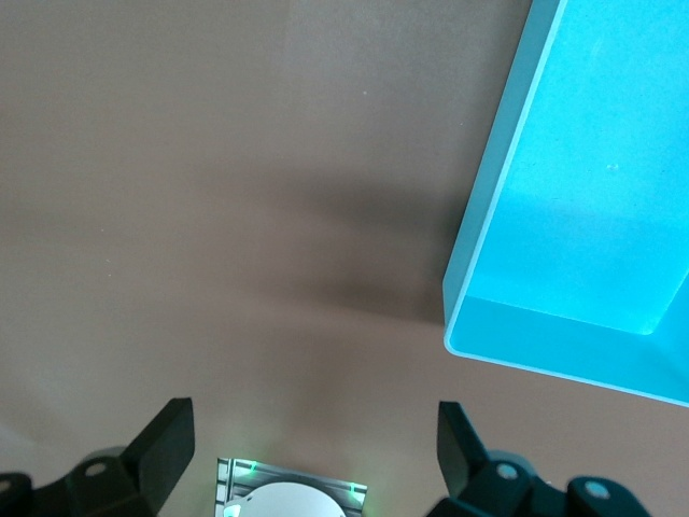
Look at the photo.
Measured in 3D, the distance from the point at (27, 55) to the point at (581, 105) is 48.9 centimetres.
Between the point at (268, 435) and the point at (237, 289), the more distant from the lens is the point at (268, 435).
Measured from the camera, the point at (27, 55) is 37.2 centimetres away.
